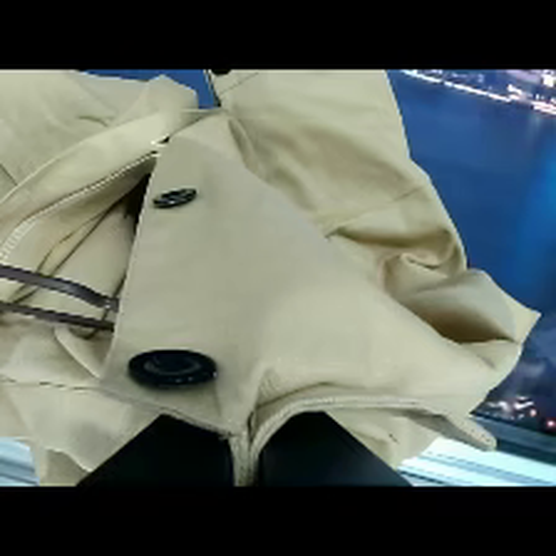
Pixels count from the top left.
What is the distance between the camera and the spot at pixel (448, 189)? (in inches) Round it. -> 18 in
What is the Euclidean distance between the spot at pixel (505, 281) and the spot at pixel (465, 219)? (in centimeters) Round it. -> 6 cm
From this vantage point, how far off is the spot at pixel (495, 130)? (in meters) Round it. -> 0.44 m
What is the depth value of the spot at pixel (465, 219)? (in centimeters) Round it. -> 45 cm
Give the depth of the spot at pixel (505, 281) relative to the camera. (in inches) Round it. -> 18 in
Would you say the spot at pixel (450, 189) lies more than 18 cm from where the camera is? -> yes
